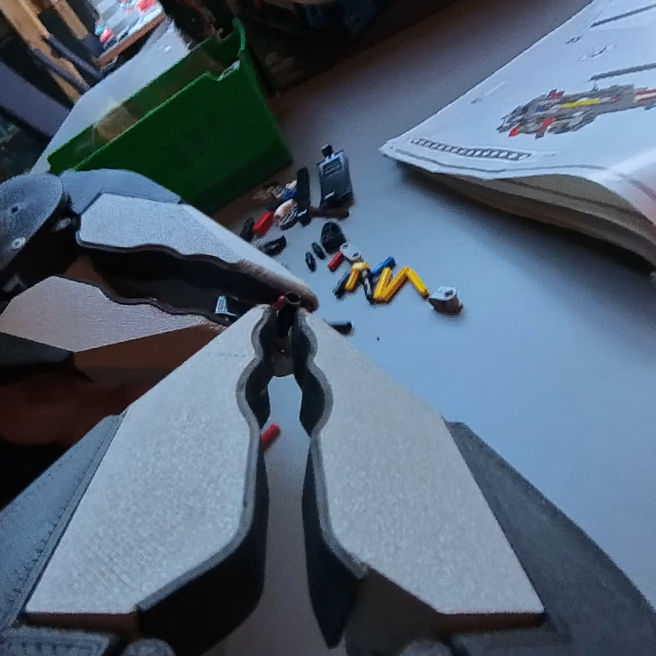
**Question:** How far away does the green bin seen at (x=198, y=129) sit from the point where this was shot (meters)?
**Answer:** 0.47

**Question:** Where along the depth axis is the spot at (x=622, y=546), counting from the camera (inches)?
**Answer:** 6

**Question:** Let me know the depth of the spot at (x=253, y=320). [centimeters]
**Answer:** 12

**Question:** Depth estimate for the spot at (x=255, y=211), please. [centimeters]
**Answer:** 47

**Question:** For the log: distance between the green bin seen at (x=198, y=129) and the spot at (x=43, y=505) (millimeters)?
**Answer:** 448

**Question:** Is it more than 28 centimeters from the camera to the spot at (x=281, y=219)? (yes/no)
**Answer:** yes

